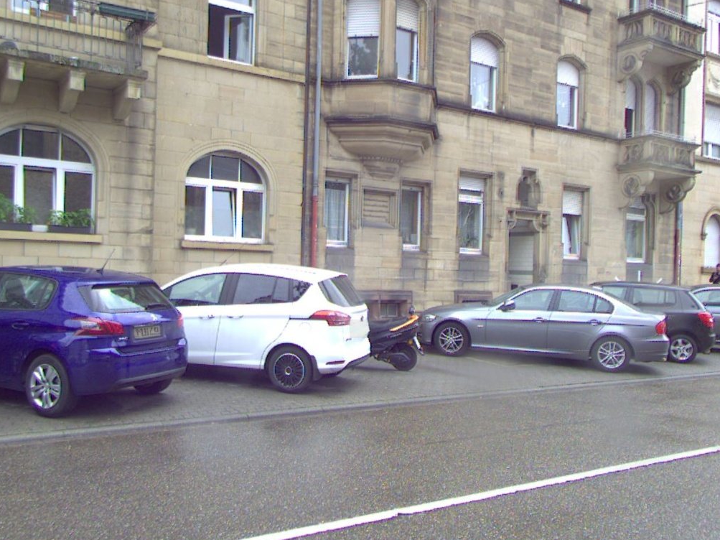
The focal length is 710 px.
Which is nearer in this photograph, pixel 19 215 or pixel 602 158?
pixel 19 215

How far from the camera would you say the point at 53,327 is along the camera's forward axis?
698 centimetres

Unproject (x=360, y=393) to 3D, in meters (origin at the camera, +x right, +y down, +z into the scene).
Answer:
(-0.02, 1.50, 9.00)

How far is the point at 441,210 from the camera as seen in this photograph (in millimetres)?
18687

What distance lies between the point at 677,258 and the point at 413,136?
12953mm

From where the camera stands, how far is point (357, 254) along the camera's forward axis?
17.1 m

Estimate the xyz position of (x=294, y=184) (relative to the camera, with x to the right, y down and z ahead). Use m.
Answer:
(-1.52, -1.88, 16.03)

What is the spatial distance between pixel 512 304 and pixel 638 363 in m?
2.49

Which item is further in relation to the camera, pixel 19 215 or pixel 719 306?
pixel 719 306

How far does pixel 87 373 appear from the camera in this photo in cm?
687

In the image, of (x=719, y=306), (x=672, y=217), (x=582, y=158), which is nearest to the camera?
(x=719, y=306)

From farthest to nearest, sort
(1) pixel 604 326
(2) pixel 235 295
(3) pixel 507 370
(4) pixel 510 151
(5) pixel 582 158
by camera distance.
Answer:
(5) pixel 582 158, (4) pixel 510 151, (1) pixel 604 326, (3) pixel 507 370, (2) pixel 235 295

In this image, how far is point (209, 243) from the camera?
1471 cm

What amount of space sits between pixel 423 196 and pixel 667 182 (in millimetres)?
10830

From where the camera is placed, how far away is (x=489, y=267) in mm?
19869

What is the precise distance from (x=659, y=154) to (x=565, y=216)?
3.28m

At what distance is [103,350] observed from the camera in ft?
22.8

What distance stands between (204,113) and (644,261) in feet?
52.6

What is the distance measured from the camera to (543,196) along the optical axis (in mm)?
21009

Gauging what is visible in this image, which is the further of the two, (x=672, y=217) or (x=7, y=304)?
(x=672, y=217)

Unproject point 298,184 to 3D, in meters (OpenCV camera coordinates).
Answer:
(-1.42, -1.88, 16.07)

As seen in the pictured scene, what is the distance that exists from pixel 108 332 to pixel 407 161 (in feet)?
39.6

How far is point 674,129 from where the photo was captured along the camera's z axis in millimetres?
25006
